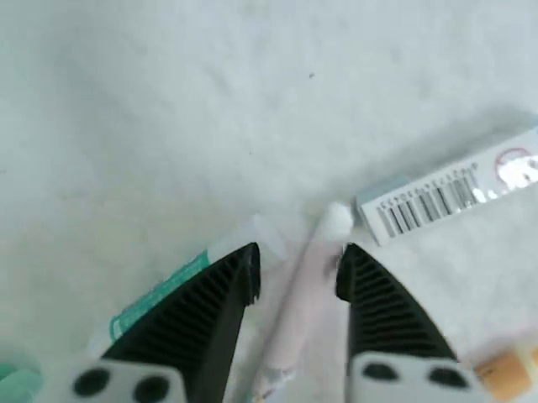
Edge to edge, the barcode label spans 1.3 cm.
From where the picture was taken, the barcode label is about 12.7 cm away.
Straight-line distance, the pale pink pen located at (294, 320) to the barcode label located at (445, 197): 7.3 cm.
As far as I can tell, the pale pink pen is 15.0 cm from the camera.
